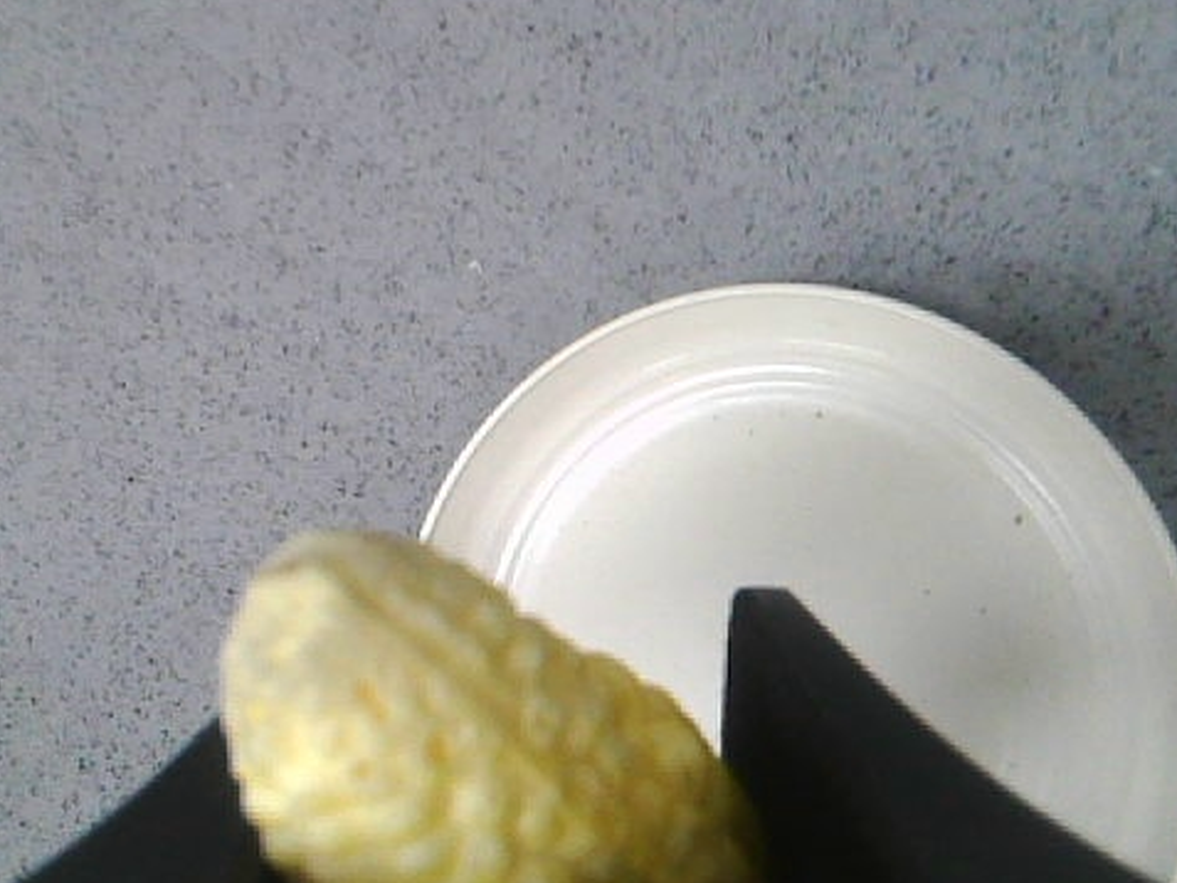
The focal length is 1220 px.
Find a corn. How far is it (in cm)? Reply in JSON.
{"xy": [516, 827], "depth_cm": 8.2}
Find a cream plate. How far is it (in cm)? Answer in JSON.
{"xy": [840, 447], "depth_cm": 32.0}
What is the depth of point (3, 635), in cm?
43.0
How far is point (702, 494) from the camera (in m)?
0.33
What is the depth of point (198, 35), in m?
0.46
